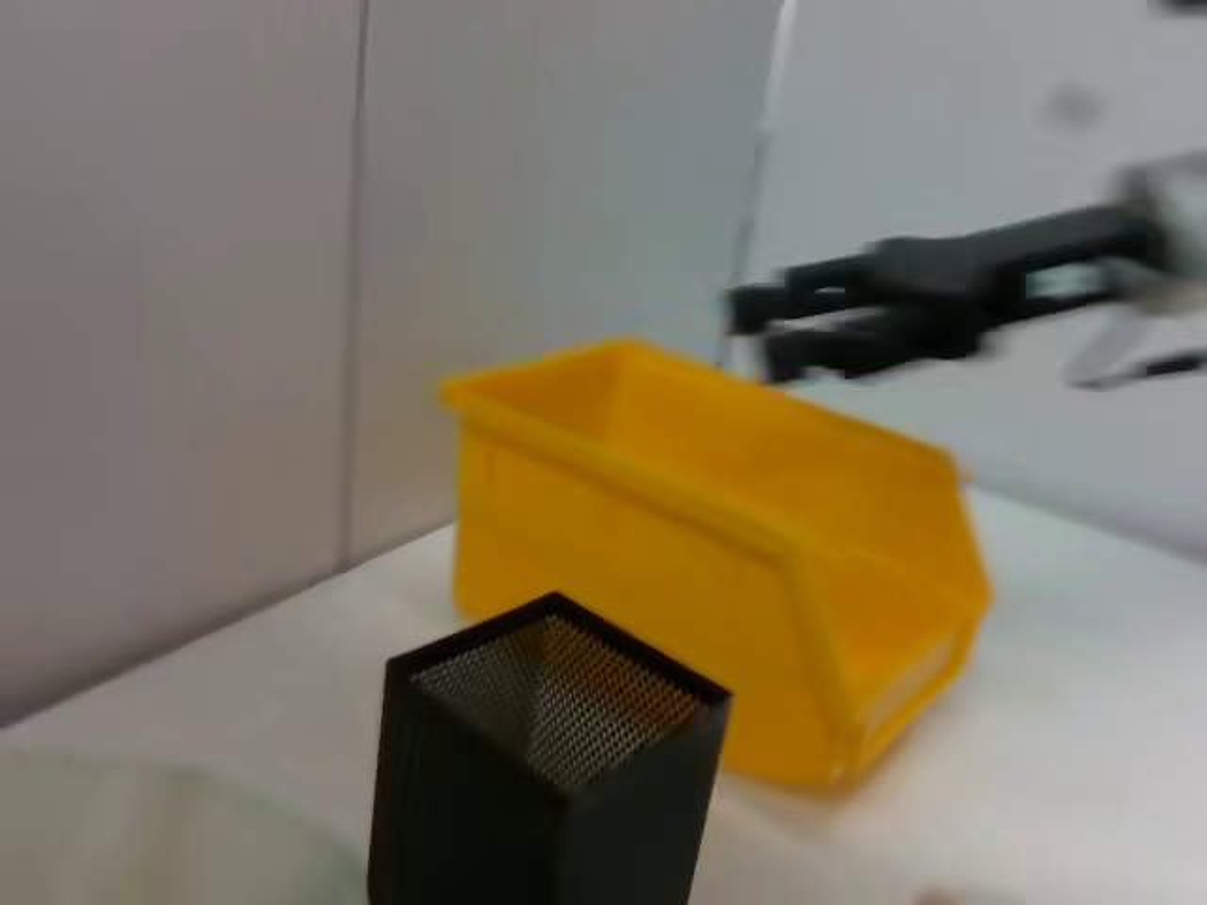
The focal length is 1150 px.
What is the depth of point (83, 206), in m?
0.410
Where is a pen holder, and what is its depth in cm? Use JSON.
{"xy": [551, 749], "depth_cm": 36.9}
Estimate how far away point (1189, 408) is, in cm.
74.3
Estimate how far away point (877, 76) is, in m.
0.789
